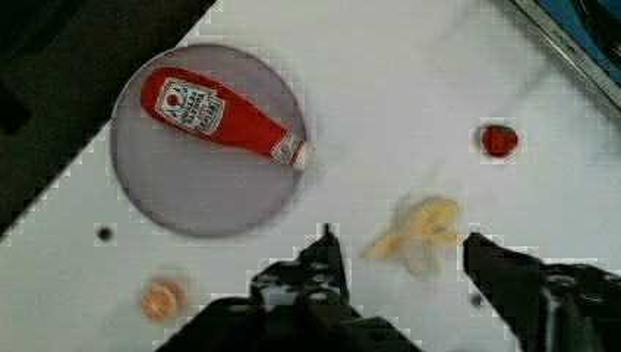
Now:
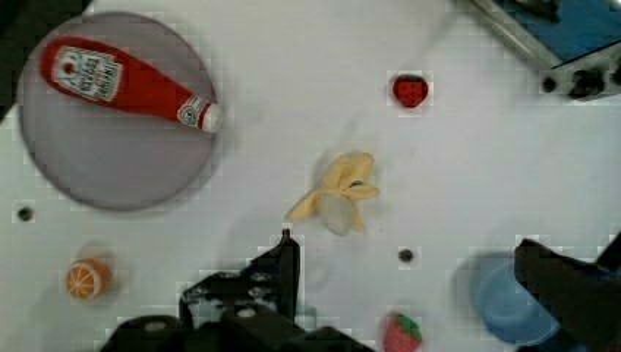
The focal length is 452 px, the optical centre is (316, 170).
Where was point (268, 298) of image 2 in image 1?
on the gripper
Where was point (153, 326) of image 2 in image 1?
on the gripper
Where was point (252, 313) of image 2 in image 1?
on the gripper
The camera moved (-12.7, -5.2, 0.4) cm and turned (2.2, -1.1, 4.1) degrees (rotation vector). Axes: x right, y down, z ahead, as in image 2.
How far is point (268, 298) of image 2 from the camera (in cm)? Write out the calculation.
Match in image 1: it moves with the camera, so can't triangulate
Depth by eye ≈ 11.2 cm
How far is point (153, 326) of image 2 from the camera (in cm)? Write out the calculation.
Match in image 1: it moves with the camera, so can't triangulate
Depth by eye ≈ 9.7 cm
